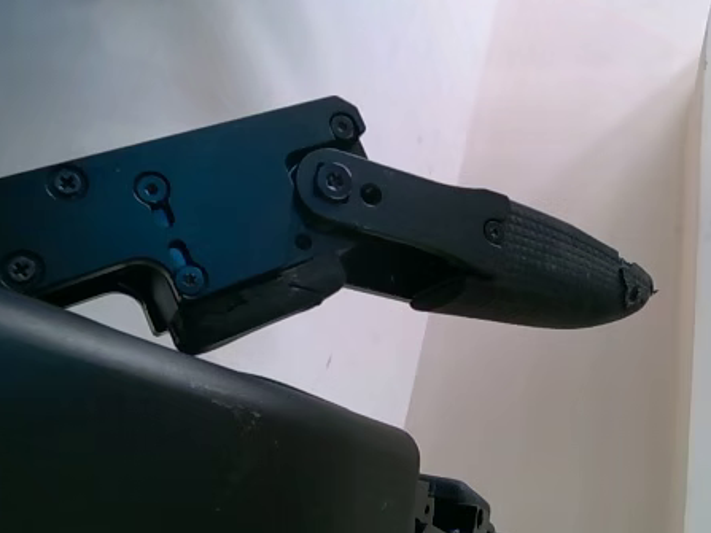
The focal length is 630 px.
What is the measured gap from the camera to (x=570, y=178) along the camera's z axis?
1.716 feet

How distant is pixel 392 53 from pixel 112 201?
14.74 inches

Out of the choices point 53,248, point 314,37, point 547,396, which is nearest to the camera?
point 53,248

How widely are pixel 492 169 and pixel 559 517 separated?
0.290 metres

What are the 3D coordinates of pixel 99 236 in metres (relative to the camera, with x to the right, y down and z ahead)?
(-0.031, -0.004, 0.076)

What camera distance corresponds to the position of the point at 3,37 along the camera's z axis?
188mm

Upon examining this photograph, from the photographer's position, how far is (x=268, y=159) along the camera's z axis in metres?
0.086

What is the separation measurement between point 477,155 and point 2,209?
0.518 metres

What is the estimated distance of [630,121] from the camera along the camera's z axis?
520 mm

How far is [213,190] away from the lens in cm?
8.2

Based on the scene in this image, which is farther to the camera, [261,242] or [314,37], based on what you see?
[314,37]

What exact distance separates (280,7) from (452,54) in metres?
0.245

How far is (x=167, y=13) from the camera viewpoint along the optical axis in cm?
24.4

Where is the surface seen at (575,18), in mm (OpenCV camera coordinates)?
(203, -229, 571)

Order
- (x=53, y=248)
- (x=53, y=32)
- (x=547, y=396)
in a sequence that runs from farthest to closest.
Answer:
(x=547, y=396), (x=53, y=32), (x=53, y=248)

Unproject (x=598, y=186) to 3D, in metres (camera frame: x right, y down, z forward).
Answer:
(0.202, -0.066, 0.512)

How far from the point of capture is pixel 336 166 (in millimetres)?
86

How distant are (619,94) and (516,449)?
31.2 centimetres

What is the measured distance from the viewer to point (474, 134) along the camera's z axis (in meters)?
0.568

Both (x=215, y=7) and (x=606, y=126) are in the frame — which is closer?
(x=215, y=7)

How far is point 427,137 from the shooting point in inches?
19.27

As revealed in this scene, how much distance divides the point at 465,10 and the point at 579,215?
0.664ft

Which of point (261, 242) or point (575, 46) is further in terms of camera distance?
point (575, 46)
